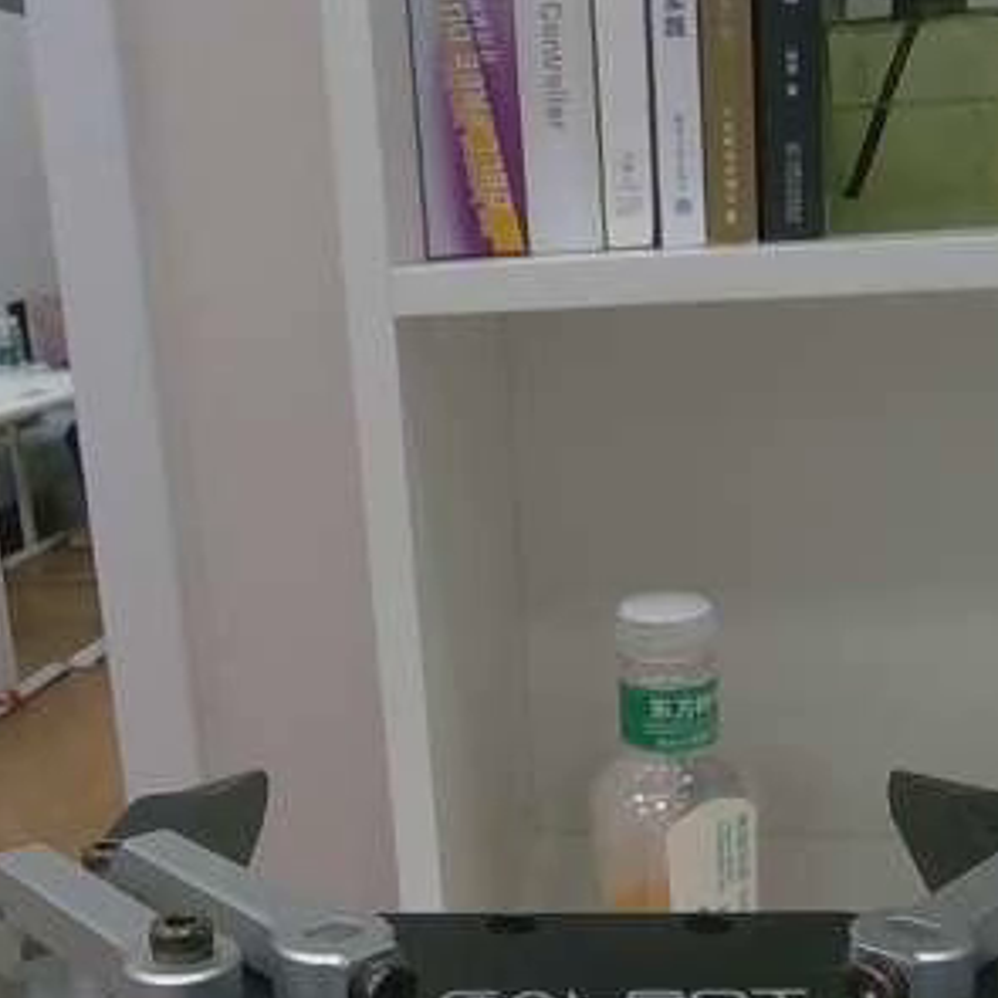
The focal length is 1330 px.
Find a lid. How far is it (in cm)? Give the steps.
Position in the image: (661, 624)
Edge pixels: (617, 625), (715, 625)
Span in the image = 715 - 617 = 98 px
True span ~ 3.9 cm
Depth = focal length * true span / span in the image = 1330 * 3.9 / 98 = 52.9 cm
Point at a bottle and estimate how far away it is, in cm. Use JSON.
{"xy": [668, 803], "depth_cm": 53.6}
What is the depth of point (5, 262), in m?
5.366
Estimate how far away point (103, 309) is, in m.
0.776
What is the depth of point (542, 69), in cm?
53.1
